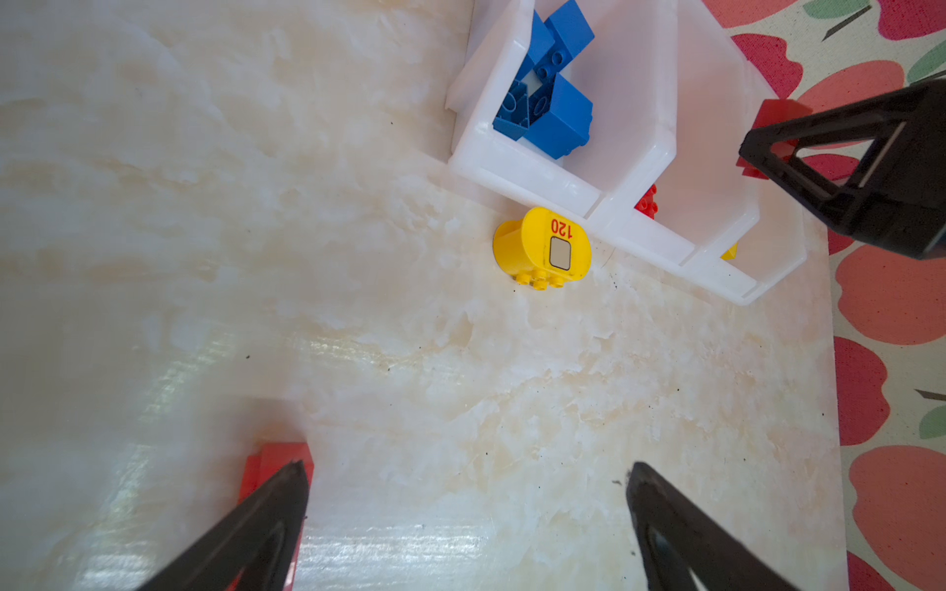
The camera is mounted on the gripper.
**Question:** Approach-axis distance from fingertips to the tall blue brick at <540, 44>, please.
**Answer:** 211 millimeters.

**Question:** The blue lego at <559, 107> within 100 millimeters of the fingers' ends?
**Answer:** No.

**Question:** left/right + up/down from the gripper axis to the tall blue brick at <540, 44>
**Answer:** Right 54 millimeters / up 126 millimeters.

